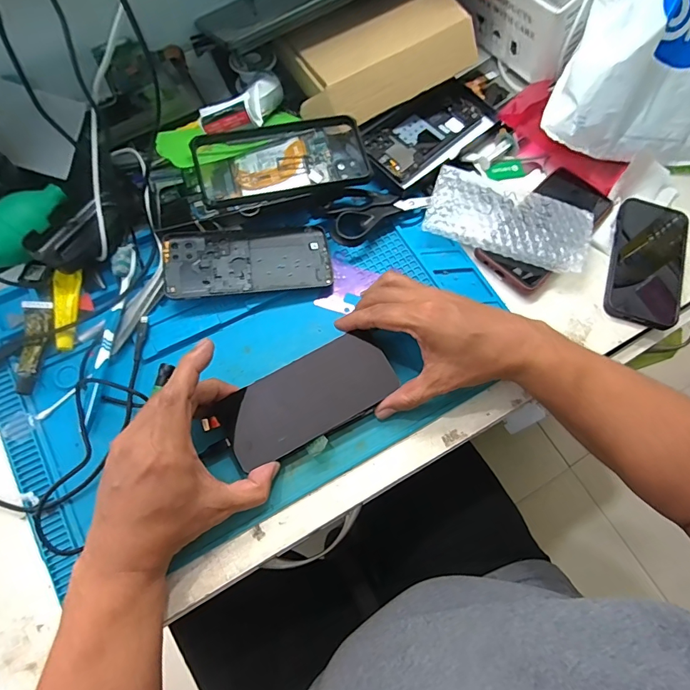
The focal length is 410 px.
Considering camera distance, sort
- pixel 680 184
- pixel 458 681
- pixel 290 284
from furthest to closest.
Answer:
pixel 680 184, pixel 290 284, pixel 458 681

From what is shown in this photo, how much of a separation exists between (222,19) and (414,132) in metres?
0.284

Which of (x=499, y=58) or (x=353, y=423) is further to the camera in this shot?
(x=499, y=58)

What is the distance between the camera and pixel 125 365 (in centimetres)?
40.5

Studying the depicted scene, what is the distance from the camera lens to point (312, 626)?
0.460 metres

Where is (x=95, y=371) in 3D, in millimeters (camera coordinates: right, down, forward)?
(-228, 27, 392)

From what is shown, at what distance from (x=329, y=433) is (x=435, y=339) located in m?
0.131

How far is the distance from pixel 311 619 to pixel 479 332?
15.45 inches

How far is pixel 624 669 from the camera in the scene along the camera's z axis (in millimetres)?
207

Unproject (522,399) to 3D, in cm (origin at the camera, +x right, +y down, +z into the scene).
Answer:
(17.6, 5.6, 39.7)

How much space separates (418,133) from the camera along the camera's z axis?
0.520 meters

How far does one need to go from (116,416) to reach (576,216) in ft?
1.670

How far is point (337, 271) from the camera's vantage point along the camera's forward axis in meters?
0.451

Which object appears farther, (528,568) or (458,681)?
(528,568)

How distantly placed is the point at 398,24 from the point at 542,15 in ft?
0.510

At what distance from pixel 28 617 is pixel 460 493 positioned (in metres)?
0.497

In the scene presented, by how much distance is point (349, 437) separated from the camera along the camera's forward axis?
381 mm

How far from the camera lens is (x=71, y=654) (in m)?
0.265

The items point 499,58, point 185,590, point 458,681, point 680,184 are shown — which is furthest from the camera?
point 499,58

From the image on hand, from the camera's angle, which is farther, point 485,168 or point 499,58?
point 499,58

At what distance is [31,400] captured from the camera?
390 mm

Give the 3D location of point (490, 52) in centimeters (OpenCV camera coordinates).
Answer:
(19.4, -38.0, 58.6)

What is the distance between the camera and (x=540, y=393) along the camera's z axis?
351 millimetres
